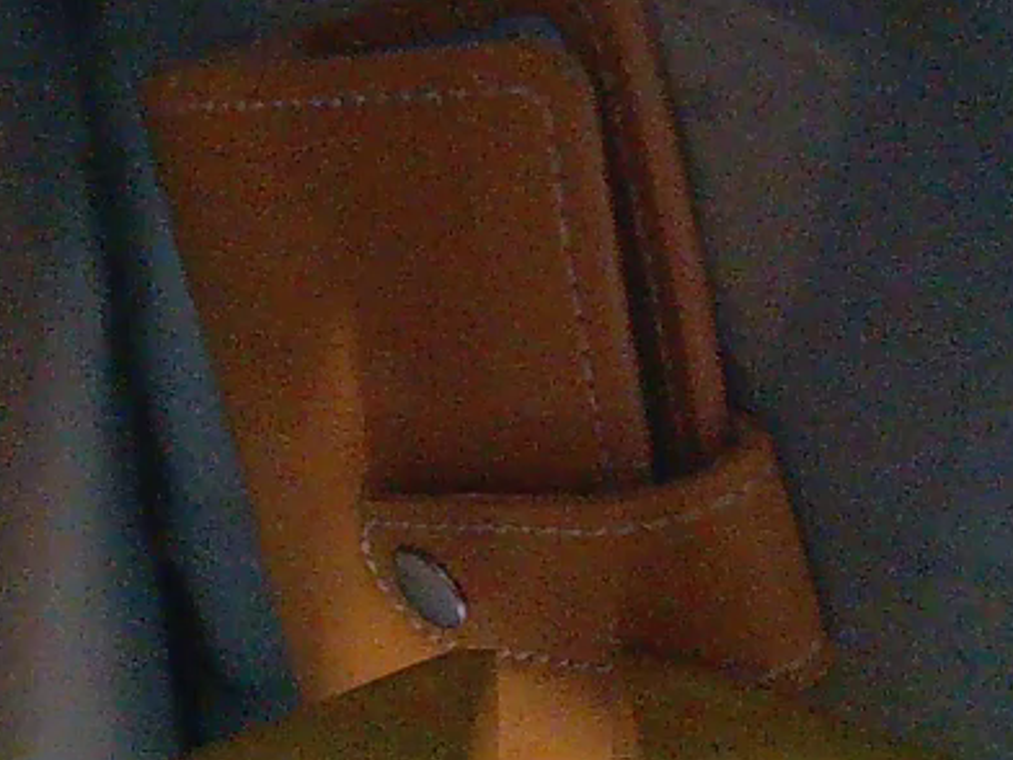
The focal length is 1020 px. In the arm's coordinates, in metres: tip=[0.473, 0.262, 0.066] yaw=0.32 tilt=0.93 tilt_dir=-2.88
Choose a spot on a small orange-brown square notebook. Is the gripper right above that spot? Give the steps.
Small orange-brown square notebook: at (425, 283)
Spot straight below the gripper: (557, 702)
Error right in the image ≈ -0.015 m
Error up in the image ≈ 0.038 m
Image right, in the arm's axes = (cos(yaw), sin(yaw)) = (cos(0.32), sin(0.32)) = (0.949, 0.315)
Image up, in the arm's axes = (-sin(yaw), cos(yaw)) = (-0.315, 0.949)
Move = error right × image right + error up × image up = -0.015 × (0.949, 0.315) + 0.038 × (-0.315, 0.949) = (-0.026, 0.031) m
New position = tip + move = (0.473, 0.262) + (-0.026, 0.031) = (0.447, 0.293) m
Length of the move = √((-0.026)² + 0.031²) = 0.040 m
Lined up (within 0.02 m)? 0.040 ≥ 0.02, so no
